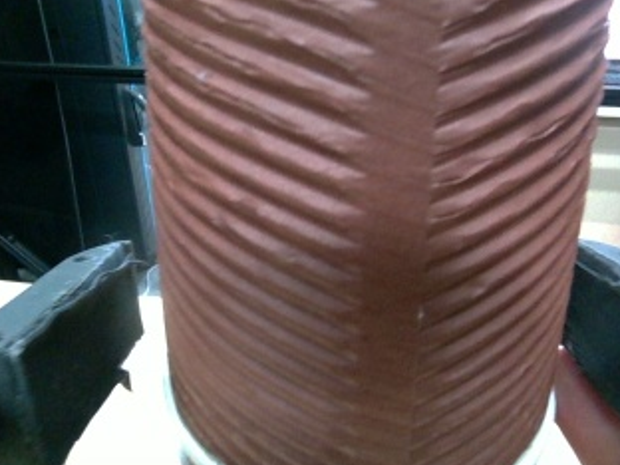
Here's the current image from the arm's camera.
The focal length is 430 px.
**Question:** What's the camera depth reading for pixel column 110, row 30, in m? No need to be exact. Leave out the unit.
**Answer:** 1.2

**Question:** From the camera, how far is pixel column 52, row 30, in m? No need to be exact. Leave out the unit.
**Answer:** 1.1

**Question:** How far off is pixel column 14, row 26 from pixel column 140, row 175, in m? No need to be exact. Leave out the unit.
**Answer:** 0.5

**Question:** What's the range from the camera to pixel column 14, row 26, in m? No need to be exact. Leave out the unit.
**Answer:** 1.1

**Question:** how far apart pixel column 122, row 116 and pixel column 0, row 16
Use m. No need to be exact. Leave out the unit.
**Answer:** 0.4

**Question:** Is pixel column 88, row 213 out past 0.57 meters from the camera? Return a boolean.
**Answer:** true

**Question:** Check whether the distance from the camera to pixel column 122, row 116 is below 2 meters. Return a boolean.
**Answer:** true

